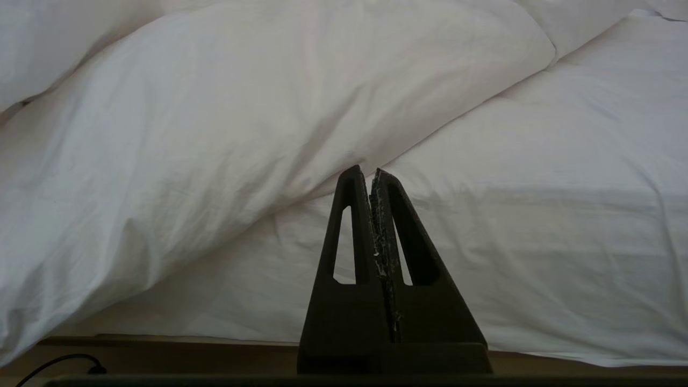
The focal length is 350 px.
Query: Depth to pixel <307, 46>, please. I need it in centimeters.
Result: 34.0
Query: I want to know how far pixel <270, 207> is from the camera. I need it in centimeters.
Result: 30.5
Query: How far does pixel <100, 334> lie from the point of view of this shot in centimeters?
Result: 45.4
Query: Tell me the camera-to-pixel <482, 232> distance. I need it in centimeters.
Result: 33.4
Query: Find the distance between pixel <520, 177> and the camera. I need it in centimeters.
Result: 32.5
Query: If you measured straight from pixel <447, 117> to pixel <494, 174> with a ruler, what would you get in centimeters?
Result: 7.2
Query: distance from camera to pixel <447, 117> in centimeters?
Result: 34.6
